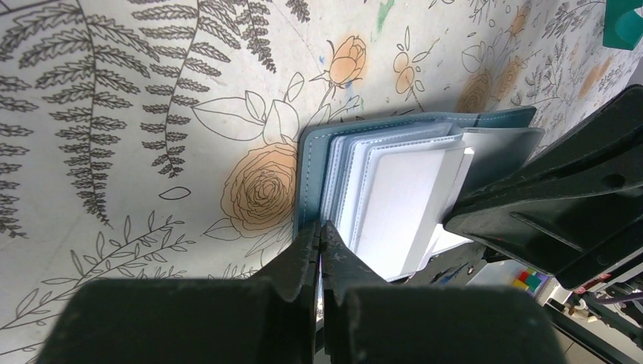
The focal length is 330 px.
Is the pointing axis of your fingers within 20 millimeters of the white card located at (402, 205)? Nope
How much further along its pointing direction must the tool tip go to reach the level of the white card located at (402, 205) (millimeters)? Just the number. 11
